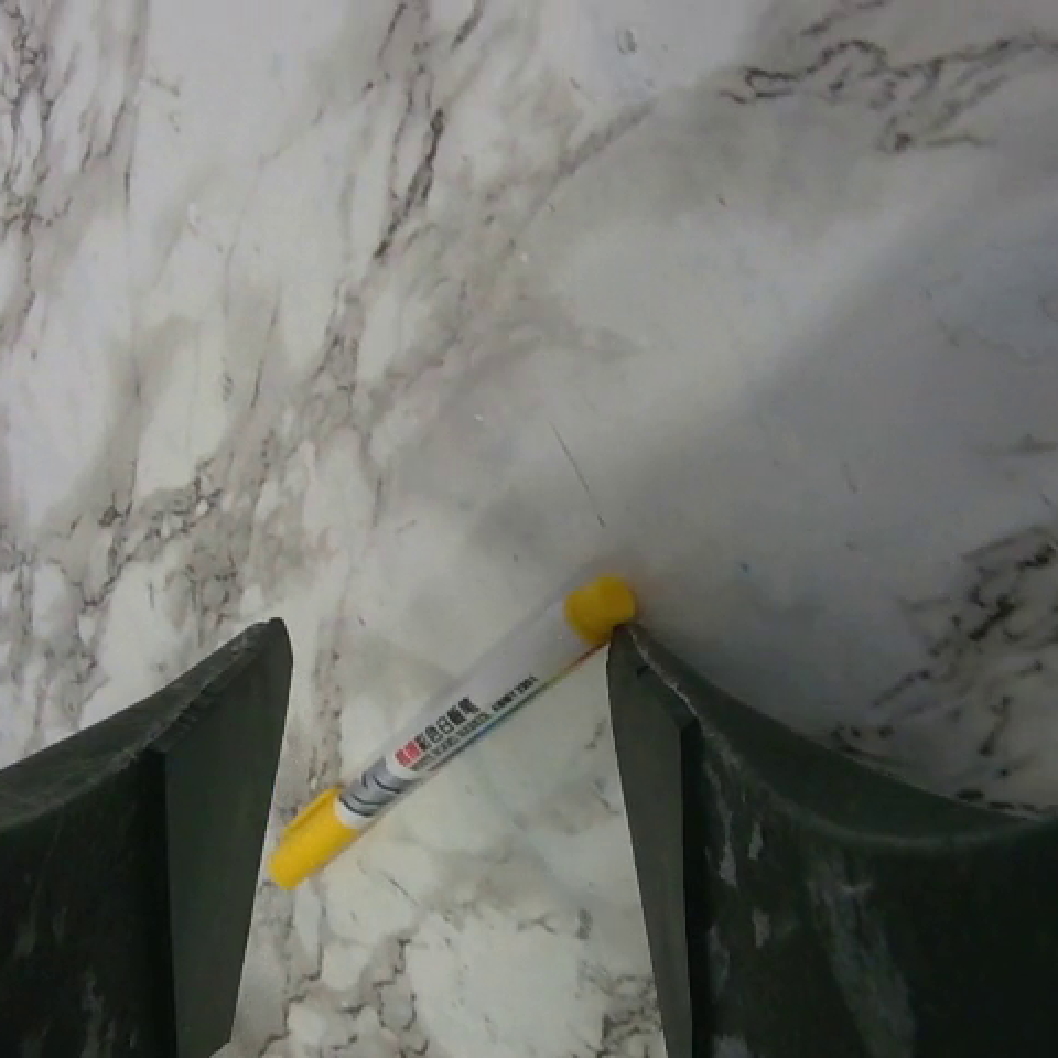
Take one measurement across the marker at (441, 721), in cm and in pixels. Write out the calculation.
Real size ≈ 1.1 cm
Edge pixels: (429, 706), (462, 747)
Size in pixels = √((462 - 429)² + (747 - 706)²) = 53 px
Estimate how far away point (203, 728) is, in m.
0.10
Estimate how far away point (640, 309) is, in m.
0.14
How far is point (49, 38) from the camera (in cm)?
22.8
